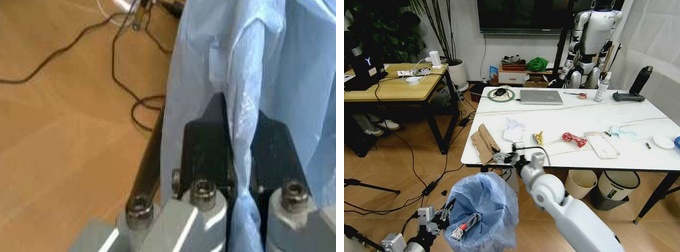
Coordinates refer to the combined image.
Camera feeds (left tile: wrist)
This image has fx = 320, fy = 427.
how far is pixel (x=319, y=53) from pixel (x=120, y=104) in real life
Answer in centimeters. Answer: 99.4 cm.
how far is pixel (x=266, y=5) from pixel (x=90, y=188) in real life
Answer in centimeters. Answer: 88.2 cm.
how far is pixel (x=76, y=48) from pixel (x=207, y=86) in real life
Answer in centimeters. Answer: 108.9 cm.
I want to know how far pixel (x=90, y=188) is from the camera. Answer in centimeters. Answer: 92.7 cm.
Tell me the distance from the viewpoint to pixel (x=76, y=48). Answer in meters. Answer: 1.148 m.
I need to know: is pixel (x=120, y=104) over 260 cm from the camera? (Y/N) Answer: N.
